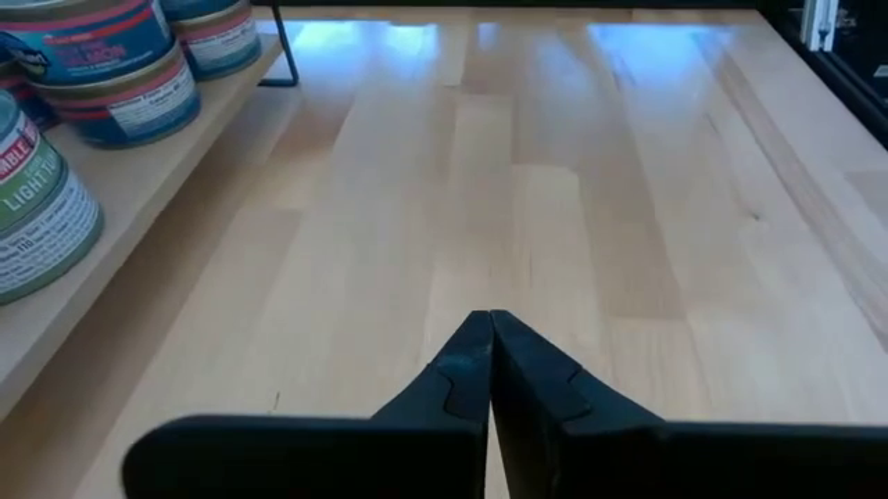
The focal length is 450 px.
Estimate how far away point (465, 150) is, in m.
0.326
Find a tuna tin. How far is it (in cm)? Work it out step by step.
Position in the image: (125, 111)
Edges: (114, 79), (132, 145)
Size in pixels = √((132 - 114)² + (145 - 79)²) = 68 px
Actual size ≈ 3.6 cm
Depth = focal length · actual size / size in pixels = 450 · 3.6 / 68 = 23.8 cm
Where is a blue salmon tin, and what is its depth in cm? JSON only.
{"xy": [81, 42], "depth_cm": 22.7}
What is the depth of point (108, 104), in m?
0.248
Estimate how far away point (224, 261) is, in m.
0.265
